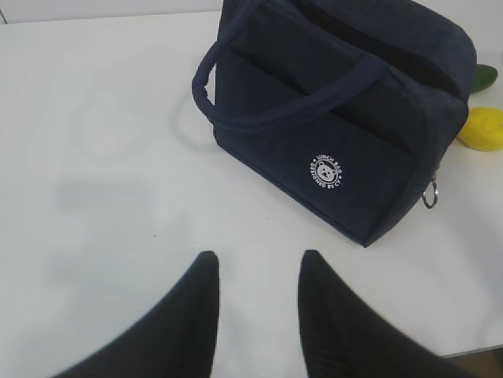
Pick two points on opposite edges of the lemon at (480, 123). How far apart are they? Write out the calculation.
Real size ≈ 5.8 cm
Edge pixels: (480, 107), (480, 150)
Size in the image = 150 - 107 = 43 px
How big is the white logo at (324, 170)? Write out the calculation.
Real size ≈ 3.6 cm
Edge pixels: (313, 159), (339, 184)
Size in the image = √((339 - 313)² + (184 - 159)²) = 36 px
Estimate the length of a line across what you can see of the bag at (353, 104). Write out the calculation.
Real size ≈ 22.7 cm
Edge pixels: (219, 32), (444, 153)
Size in the image = √((444 - 219)² + (153 - 32)²) = 255 px
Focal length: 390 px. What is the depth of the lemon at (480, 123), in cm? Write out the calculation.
Distance = focal length × real size / size in the image = 390 × 5.8 / 43 = 52.6 cm
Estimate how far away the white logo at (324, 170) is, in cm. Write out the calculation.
Distance = focal length × real size / size in the image = 390 × 3.6 / 36 = 39.0 cm
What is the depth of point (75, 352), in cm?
35.0
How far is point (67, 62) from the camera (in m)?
0.581
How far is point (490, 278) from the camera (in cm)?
39.9
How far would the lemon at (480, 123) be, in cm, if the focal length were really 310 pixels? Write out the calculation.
Distance = focal length × real size / size in the image = 310 × 5.8 / 43 = 41.8 cm
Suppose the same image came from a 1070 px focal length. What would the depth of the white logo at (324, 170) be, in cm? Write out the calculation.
Distance = focal length × real size / size in the image = 1070 × 3.6 / 36 = 107.0 cm
